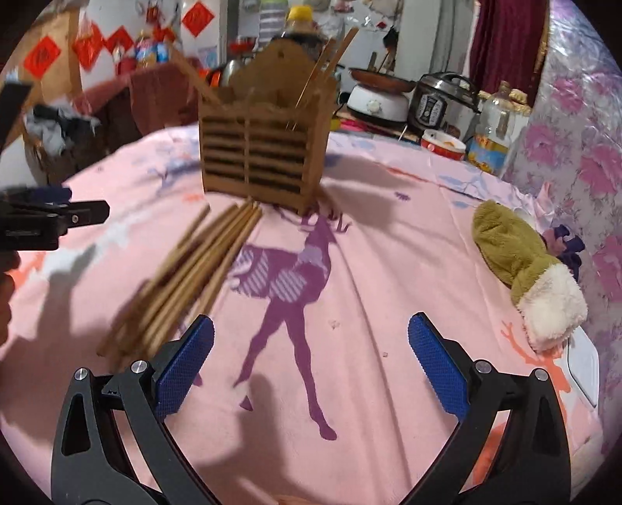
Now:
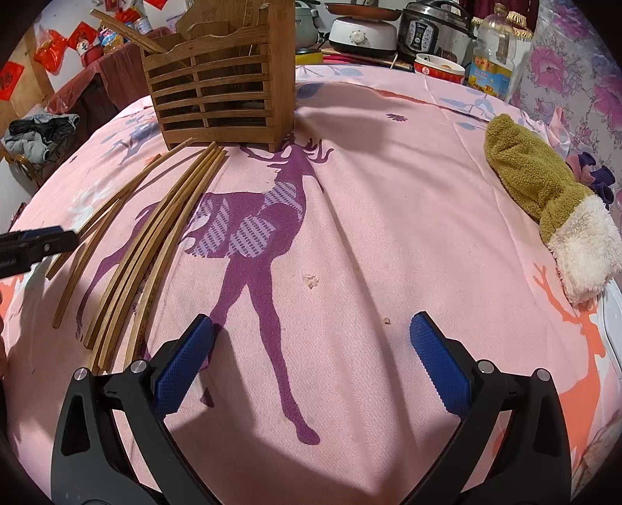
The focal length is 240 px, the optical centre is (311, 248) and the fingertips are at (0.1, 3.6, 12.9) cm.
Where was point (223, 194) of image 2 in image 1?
[262, 247]
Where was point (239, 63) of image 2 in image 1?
[287, 136]
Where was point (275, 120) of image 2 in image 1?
[307, 190]
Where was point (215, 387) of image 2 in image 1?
[254, 395]
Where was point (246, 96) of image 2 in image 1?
[288, 166]
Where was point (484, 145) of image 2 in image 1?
[472, 225]
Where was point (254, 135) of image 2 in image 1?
[288, 200]
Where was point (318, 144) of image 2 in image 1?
[339, 217]
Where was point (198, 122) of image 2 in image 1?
[240, 177]
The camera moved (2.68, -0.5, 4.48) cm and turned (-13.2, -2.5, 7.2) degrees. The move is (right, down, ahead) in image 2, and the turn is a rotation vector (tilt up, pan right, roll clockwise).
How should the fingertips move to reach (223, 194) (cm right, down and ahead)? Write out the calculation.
Same point in image 1: (262, 247)
Lens distortion: too large to triangulate
Depth ≈ 16.5 cm
Right of the camera ≈ -6.5 cm
Down from the camera ≈ -4.0 cm
From the fingertips = (right, down, depth) − fingertips = (-6.5, -4.0, 16.5) − (0.1, 3.6, 12.9) = (-6.6, -7.6, 3.6) cm
Between the fingers? no
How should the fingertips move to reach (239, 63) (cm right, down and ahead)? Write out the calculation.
Same point in image 1: (287, 136)
Lens distortion: too large to triangulate
Depth ≈ 14.2 cm
Right of the camera ≈ -5.7 cm
Down from the camera ≈ -14.7 cm
From the fingertips = (right, down, depth) − fingertips = (-5.7, -14.7, 14.2) − (0.1, 3.6, 12.9) = (-5.8, -18.3, 1.3) cm
Between the fingers? no
